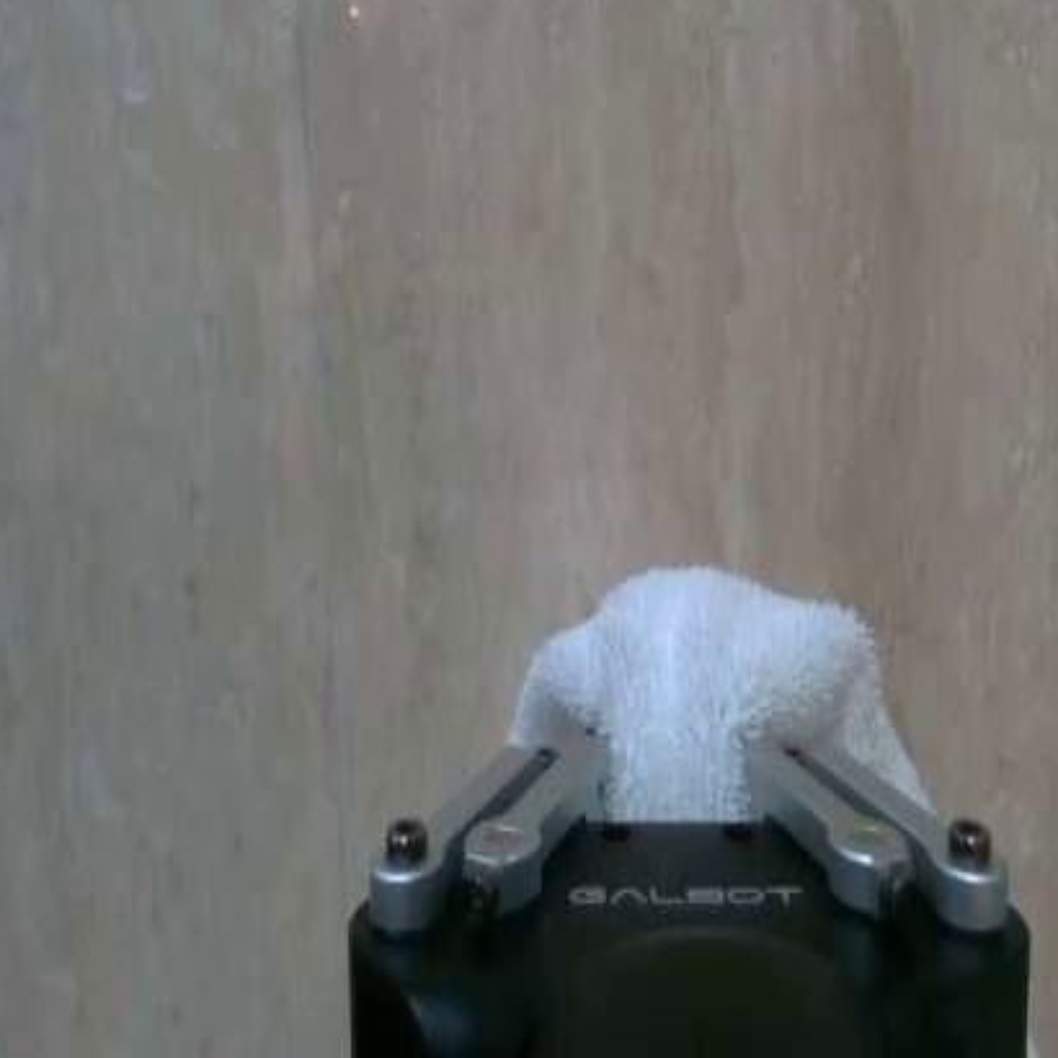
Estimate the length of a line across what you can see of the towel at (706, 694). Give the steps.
Physical size ≈ 7.8 cm
Edges: (522, 694), (883, 694)
Apparent size = 883 - 522 = 361 px
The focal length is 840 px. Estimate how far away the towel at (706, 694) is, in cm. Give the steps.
Distance = focal length × physical size / apparent size = 840 × 7.8 / 361 = 18.1 cm
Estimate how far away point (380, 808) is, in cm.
24.2
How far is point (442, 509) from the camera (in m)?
0.240
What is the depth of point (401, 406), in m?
0.237
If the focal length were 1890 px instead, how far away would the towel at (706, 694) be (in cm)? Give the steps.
Distance = focal length × physical size / apparent size = 1890 × 7.8 / 361 = 40.8 cm
